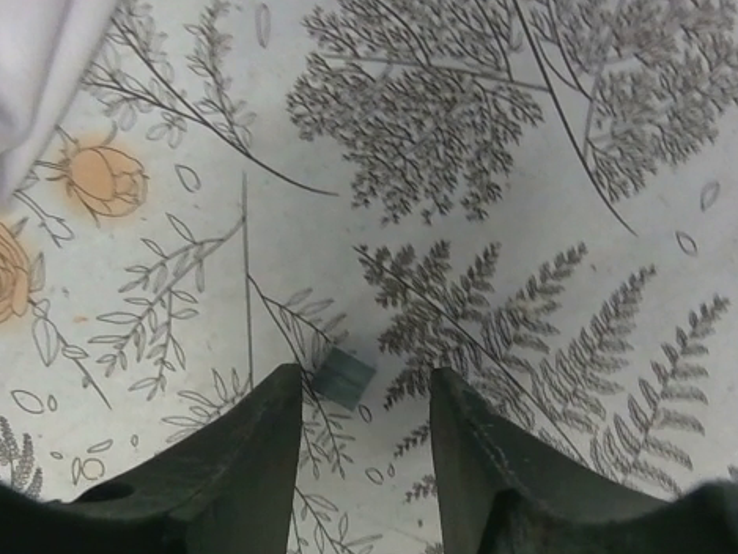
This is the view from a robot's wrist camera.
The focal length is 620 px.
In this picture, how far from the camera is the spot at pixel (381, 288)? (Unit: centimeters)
About 14.9 centimeters
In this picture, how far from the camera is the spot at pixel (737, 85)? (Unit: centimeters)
About 14.3 centimeters
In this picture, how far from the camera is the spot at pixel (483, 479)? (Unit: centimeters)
About 7.9 centimeters
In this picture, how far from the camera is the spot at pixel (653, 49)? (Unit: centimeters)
About 14.2 centimeters
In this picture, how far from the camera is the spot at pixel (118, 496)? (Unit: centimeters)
About 7.0 centimeters
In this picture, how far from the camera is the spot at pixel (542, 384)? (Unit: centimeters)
About 15.1 centimeters
